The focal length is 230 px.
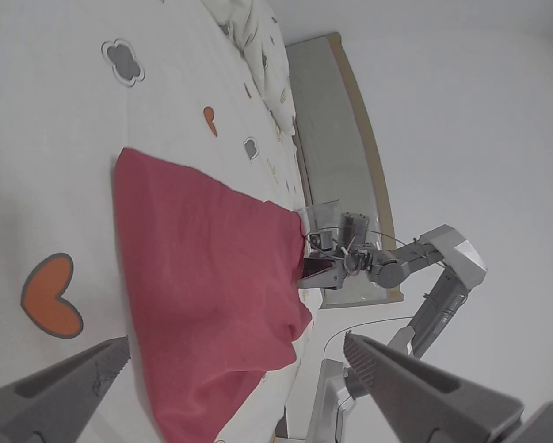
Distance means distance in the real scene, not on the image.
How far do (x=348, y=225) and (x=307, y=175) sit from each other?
0.773 metres

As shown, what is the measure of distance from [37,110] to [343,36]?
163.2 cm

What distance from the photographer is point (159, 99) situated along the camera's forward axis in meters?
0.182

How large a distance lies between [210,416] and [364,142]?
3.999 feet

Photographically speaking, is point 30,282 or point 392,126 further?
point 392,126

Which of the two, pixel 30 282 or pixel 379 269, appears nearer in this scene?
pixel 30 282

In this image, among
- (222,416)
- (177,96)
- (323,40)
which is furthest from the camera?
(323,40)

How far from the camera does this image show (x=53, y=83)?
0.266ft

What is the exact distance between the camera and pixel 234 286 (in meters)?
0.159

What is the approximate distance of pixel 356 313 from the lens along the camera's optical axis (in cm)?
106.0

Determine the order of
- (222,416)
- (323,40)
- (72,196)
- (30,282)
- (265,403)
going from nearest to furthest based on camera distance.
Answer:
(30,282) → (72,196) → (222,416) → (265,403) → (323,40)

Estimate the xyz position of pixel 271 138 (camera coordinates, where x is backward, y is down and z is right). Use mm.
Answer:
(-635, -234, -9)

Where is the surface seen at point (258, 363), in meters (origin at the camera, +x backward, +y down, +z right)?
(-0.159, 0.108, -0.011)

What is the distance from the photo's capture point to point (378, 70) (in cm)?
121.8

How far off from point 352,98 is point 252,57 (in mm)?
809

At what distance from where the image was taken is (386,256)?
16.99 inches

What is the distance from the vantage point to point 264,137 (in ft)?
1.806

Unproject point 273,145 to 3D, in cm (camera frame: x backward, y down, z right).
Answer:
(-64.4, -21.6, -0.4)

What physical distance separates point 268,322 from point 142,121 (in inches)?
7.64

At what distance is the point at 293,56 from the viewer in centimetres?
117.4

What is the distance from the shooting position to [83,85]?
103mm

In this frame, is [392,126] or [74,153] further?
[392,126]

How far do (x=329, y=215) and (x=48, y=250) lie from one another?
69.5cm
